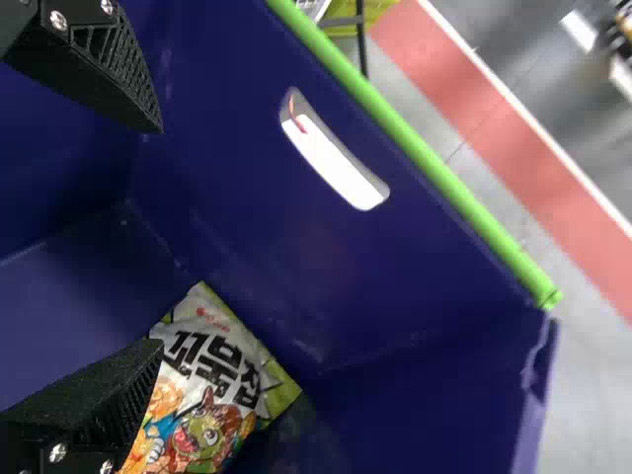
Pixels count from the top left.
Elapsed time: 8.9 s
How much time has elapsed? 8.9 s
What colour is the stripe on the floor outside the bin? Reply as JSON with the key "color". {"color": "red"}
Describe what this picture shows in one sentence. A colourful snack packet with Korean lettering lies in a dark blue bin with a green rim, with black gripper fingers at the left edge and a grey floor with a red stripe outside the bin.
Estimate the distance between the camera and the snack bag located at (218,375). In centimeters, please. 38.0 cm.
